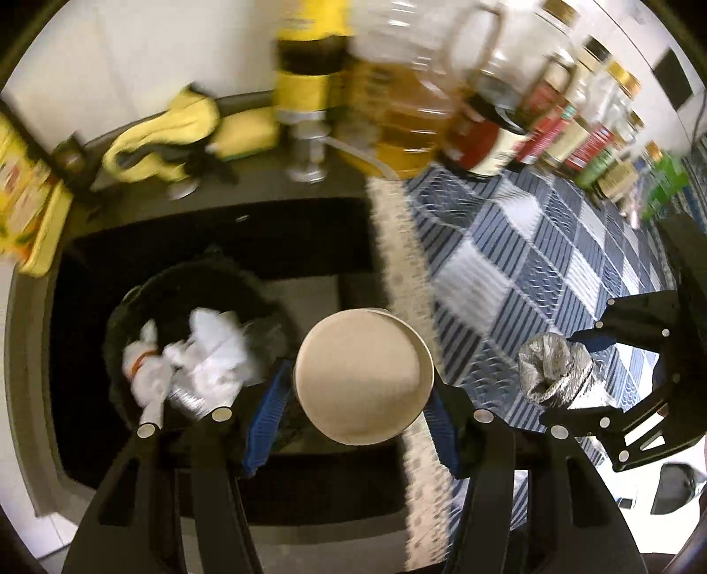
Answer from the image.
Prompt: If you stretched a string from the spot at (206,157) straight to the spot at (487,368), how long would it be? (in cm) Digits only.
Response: 35.2

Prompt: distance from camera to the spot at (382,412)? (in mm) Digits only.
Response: 91

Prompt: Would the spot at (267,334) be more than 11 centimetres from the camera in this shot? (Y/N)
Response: Y.

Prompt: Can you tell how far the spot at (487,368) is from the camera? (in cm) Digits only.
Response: 22.8

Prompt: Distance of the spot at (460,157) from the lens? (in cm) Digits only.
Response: 26.5

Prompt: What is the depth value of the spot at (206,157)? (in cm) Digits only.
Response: 22.9

